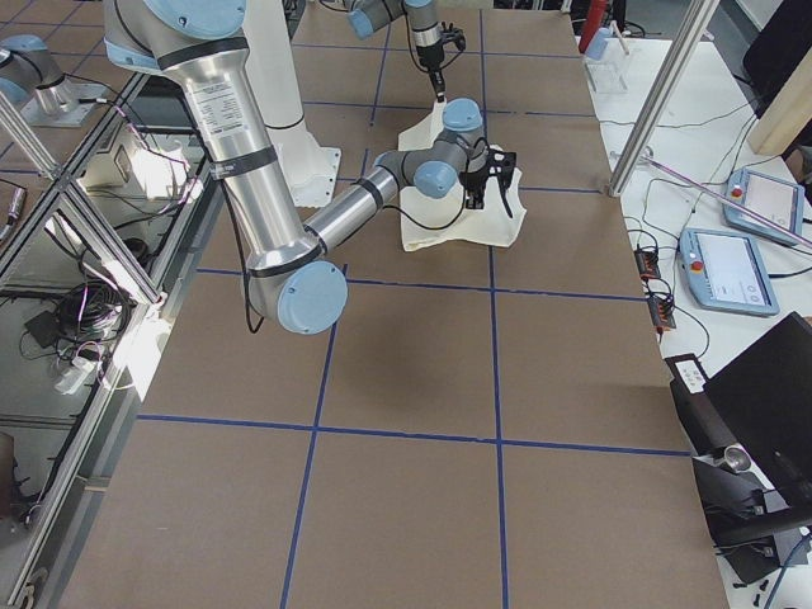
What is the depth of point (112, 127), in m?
1.750
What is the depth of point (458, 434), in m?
1.011
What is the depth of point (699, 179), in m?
1.624
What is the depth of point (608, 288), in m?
1.236
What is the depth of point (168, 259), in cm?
221.5
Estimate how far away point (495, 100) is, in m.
1.729
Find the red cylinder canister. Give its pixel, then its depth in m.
(594, 18), 2.009 m
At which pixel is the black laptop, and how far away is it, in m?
(761, 402), 0.880 m
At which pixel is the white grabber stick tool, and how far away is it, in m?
(648, 154), 1.677 m
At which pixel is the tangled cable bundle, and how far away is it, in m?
(75, 333), 1.929 m
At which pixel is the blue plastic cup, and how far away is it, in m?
(595, 50), 1.975 m
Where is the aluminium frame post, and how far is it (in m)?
(695, 20), 1.015 m
